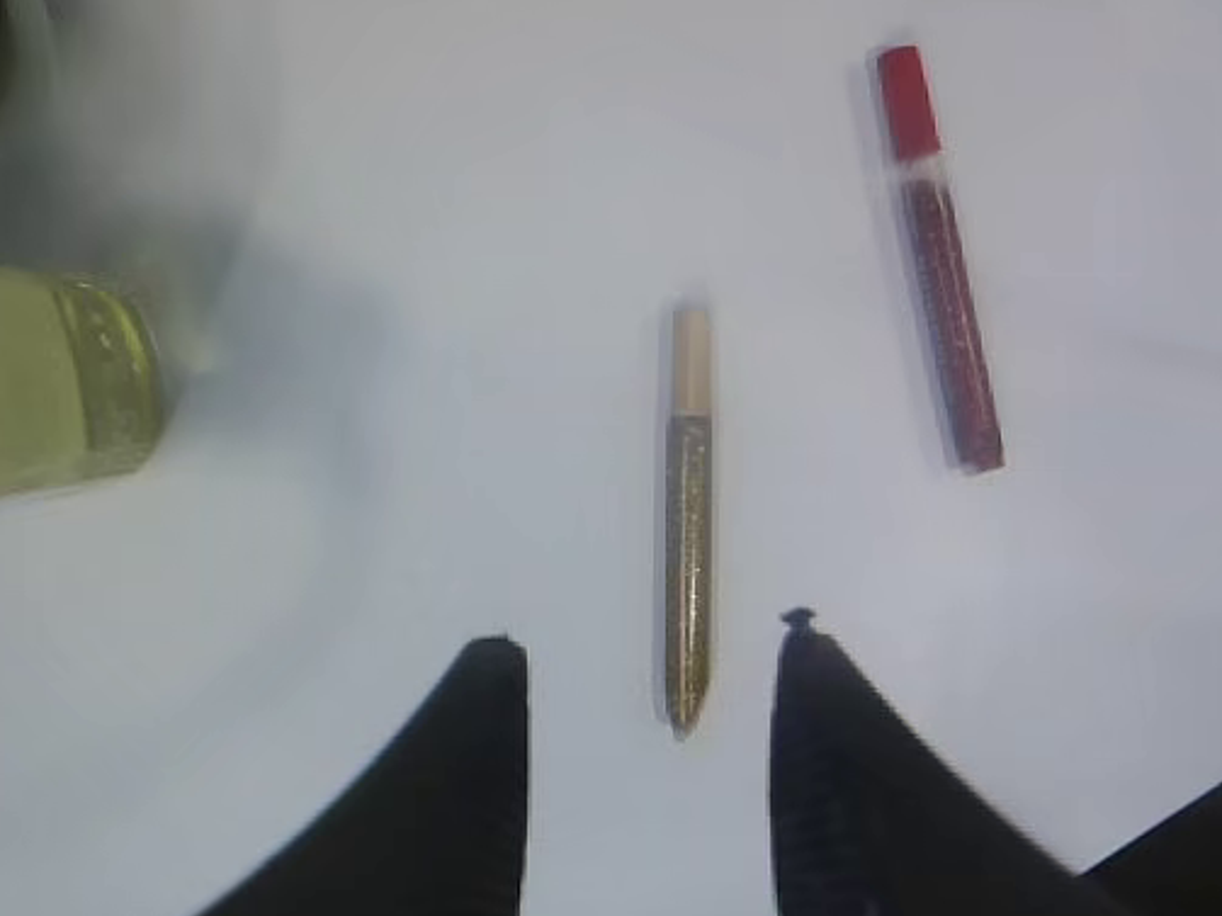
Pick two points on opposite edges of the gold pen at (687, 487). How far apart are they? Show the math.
Actual size ~ 12.7 cm
Opposite edges: (687, 309), (687, 734)
Apparent size = 734 - 309 = 425 px
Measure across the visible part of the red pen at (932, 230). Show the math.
Actual size ~ 12.9 cm
Opposite edges: (896, 50), (982, 469)
Apparent size = sqrt((982 - 896)**2 + (469 - 50)**2) = 428 px
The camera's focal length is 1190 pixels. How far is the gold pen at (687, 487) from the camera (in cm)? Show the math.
Distance from the camera = focal length * actual size / apparent size = 1190 * 12.7 / 425 = 35.6 cm
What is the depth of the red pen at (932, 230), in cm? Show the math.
Distance from the camera = focal length * actual size / apparent size = 1190 * 12.9 / 428 = 35.9 cm
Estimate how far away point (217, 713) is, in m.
0.366
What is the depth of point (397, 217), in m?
0.363
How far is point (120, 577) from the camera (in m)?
0.364
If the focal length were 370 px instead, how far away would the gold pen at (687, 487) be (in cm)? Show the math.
Distance from the camera = focal length * actual size / apparent size = 370 * 12.7 / 425 = 11.1 cm
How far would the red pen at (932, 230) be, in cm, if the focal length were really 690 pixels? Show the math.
Distance from the camera = focal length * actual size / apparent size = 690 * 12.9 / 428 = 20.8 cm
